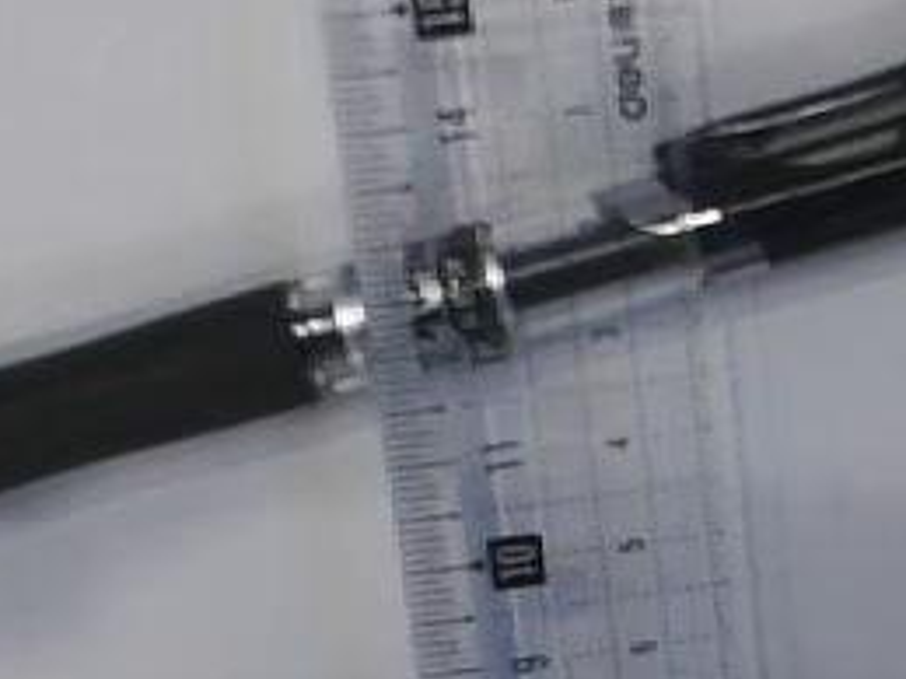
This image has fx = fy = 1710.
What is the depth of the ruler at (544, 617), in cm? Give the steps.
Real size ≈ 3.4 cm
Endpoints: (410, 632), (751, 596)
Apparent size = √((751 − 410)² + (632 − 596)²) = 343 px
Distance = focal length × real size ÷ apparent size = 1710 × 3.4 ÷ 343 = 17.0 cm
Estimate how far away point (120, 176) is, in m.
0.159
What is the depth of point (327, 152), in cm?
16.0
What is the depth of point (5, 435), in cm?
15.3
